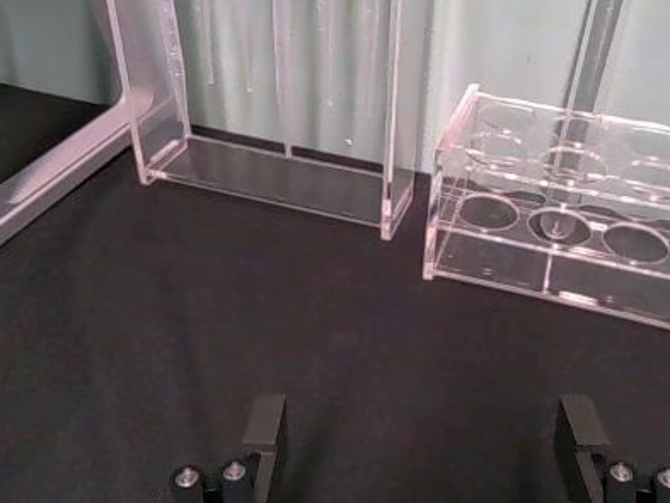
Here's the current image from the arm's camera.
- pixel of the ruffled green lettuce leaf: not found
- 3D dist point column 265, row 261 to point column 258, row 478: 201mm
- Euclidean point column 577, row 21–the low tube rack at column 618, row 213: 106mm
